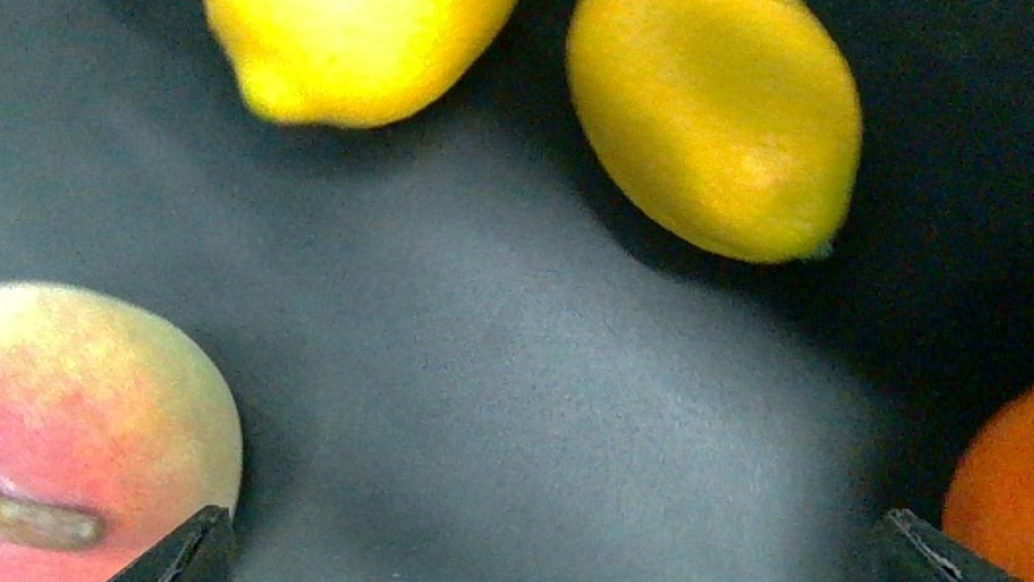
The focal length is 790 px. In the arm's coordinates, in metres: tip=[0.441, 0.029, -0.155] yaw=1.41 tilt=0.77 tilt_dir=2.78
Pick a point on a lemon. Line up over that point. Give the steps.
Lemon: at (715, 97)
Going straight down, the gripper lands at: (439, 540)
Gap right in the picture: about 0.047 m
Gap up in the picture: about 0.091 m
Picture right, in the arm's axes = (cos(yaw), sin(yaw)) = (cos(1.41), sin(1.41)) = (0.160, 0.987)
Picture up, in the arm's axes = (-sin(yaw), cos(yaw)) = (-0.987, 0.160)
Move = gap right * picture right + gap up * picture up = 0.047 * (0.160, 0.987) + 0.091 * (-0.987, 0.160) = (-0.082, 0.061) m
Target = tip + move = (0.441, 0.029) + (-0.082, 0.061) = (0.359, 0.090) m
Distance to move = sqrt((-0.082)^2 + 0.061^2) = 0.102 m
Lined up before the move (within 0.02 m)? 0.102 >= 0.02, so no
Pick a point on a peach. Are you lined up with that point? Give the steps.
Peach: at (44, 427)
Going straight down, the gripper lands at: (439, 540)
Gap right in the picture: about -0.076 m
Gap up in the picture: about 0.018 m
Picture right, in the arm's axes = (cos(yaw), sin(yaw)) = (cos(1.41), sin(1.41)) = (0.160, 0.987)
Picture up, in the arm's axes = (-sin(yaw), cos(yaw)) = (-0.987, 0.160)
Move = gap right * picture right + gap up * picture up = -0.076 * (0.160, 0.987) + 0.018 * (-0.987, 0.160) = (-0.030, -0.072) m
Target = tip + move = (0.441, 0.029) + (-0.030, -0.072) = (0.411, -0.043) m
Distance to move = sqrt((-0.030)^2 + (-0.072)^2) = 0.078 m
Lined up (within 0.02 m)? 0.078 >= 0.02, so no
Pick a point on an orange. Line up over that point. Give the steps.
Orange: at (1031, 490)
Going straight down, the gripper lands at: (439, 540)
Gap right in the picture: about 0.102 m
Gap up in the picture: about 0.012 m
Picture right, in the arm's axes = (cos(yaw), sin(yaw)) = (cos(1.41), sin(1.41)) = (0.160, 0.987)
Picture up, in the arm's axes = (-sin(yaw), cos(yaw)) = (-0.987, 0.160)
Move = gap right * picture right + gap up * picture up = 0.102 * (0.160, 0.987) + 0.012 * (-0.987, 0.160) = (0.004, 0.103) m
Target = tip + move = (0.441, 0.029) + (0.004, 0.103) = (0.445, 0.132) m
Distance to move = sqrt(0.004^2 + 0.103^2) = 0.103 m
Lined up before the move (within 0.02 m)? 0.103 >= 0.02, so no
